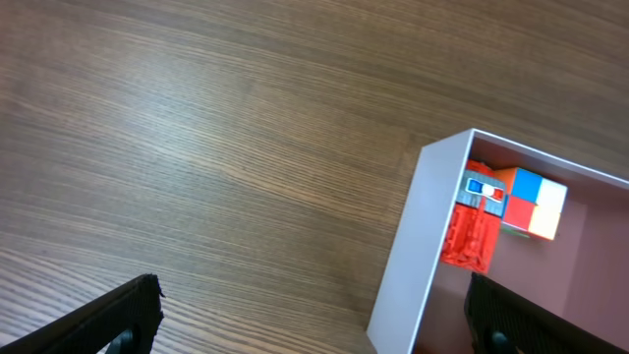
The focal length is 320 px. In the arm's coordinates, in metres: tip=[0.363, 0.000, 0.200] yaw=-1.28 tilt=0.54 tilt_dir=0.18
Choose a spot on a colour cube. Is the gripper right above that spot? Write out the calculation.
Colour cube: pixel (536, 195)
Where the gripper would land: (299, 231)
Error right in the image: about 0.200 m
Error up in the image: about 0.036 m
Image right, in the arm's axes = (cos(yaw), sin(yaw)) = (cos(-1.28), sin(-1.28)) = (0.287, -0.958)
Image up, in the arm's axes = (-sin(yaw), cos(yaw)) = (0.958, 0.287)
Move = error right * image right + error up * image up = 0.200 * (0.287, -0.958) + 0.036 * (0.958, 0.287) = (0.092, -0.181) m
Target = tip + move = (0.363, 0.000) + (0.092, -0.181) = (0.455, -0.181) m
Distance to move = sqrt(0.092^2 + (-0.181)^2) = 0.203 m
Lined up (within 0.02 m)? 0.203 >= 0.02, so no
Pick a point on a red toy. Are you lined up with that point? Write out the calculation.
Red toy: pixel (477, 214)
Where the gripper would land: (299, 231)
Error right in the image: about 0.138 m
Error up in the image: about 0.019 m
Image right, in the arm's axes = (cos(yaw), sin(yaw)) = (cos(-1.28), sin(-1.28)) = (0.287, -0.958)
Image up, in the arm's axes = (-sin(yaw), cos(yaw)) = (0.958, 0.287)
Move = error right * image right + error up * image up = 0.138 * (0.287, -0.958) + 0.019 * (0.958, 0.287) = (0.058, -0.127) m
Target = tip + move = (0.363, 0.000) + (0.058, -0.127) = (0.421, -0.127) m
Distance to move = sqrt(0.058^2 + (-0.127)^2) = 0.140 m
Lined up (within 0.02 m)? 0.140 >= 0.02, so no
